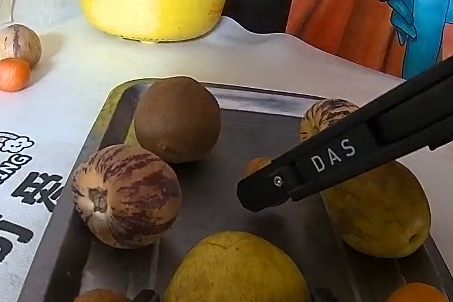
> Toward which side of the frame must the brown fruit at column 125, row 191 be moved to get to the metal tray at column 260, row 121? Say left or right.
right
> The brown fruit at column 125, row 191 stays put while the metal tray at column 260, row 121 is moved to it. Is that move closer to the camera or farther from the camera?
closer
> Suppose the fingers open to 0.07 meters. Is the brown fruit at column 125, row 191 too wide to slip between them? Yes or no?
No.
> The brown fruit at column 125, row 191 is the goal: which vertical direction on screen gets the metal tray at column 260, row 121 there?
down
